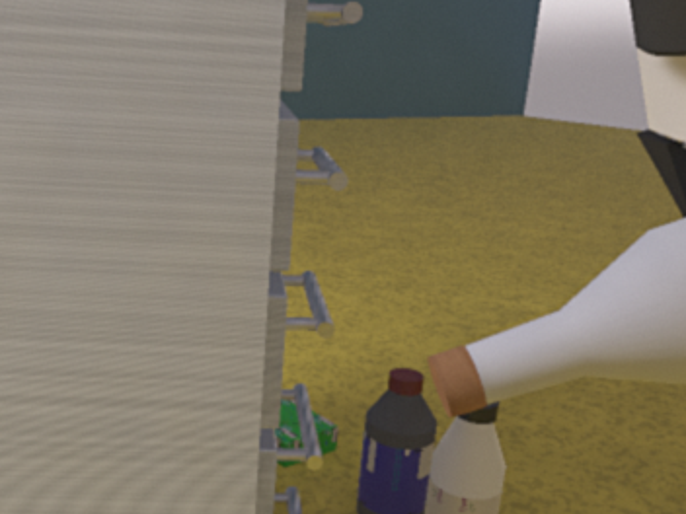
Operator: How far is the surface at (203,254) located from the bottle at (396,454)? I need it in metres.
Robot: About 0.347 meters
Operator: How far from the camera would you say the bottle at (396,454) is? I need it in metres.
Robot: About 0.673 meters
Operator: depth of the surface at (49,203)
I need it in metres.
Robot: About 0.376 meters
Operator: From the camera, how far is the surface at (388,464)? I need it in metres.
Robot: About 0.677 meters
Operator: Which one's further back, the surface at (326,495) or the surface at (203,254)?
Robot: The surface at (326,495)
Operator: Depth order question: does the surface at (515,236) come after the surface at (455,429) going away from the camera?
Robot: Yep
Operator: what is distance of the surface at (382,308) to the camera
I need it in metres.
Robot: About 1.300 meters
